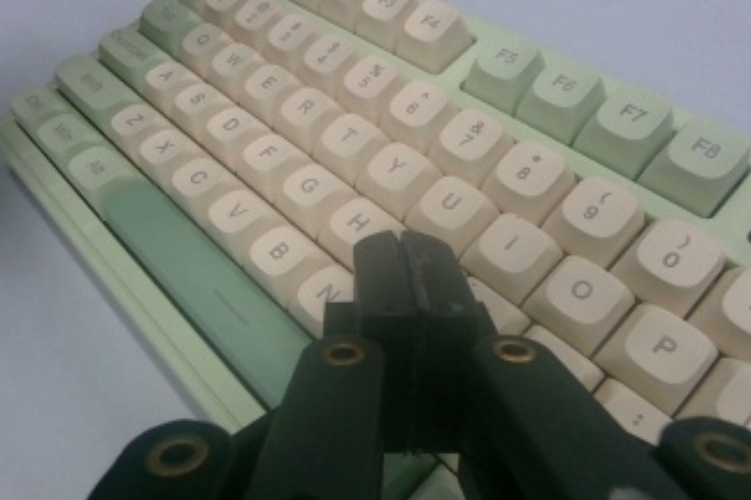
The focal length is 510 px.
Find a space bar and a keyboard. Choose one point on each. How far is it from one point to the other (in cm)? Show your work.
Space bar: at (259, 340), depth ≈ 11.8 cm
Keyboard: at (266, 129), depth ≈ 15.3 cm
Offset in the image plane ≈ 6.0 cm
Depth offset = 15.3 - 11.8 = 3.5 cm
Distance = sqrt(offset in the image plane^2 + depth offset^2) = sqrt(6.0^2 + 3.5^2) = 6.9 cm
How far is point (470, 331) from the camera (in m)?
0.076
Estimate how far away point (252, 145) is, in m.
0.148
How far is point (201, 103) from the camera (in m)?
0.160
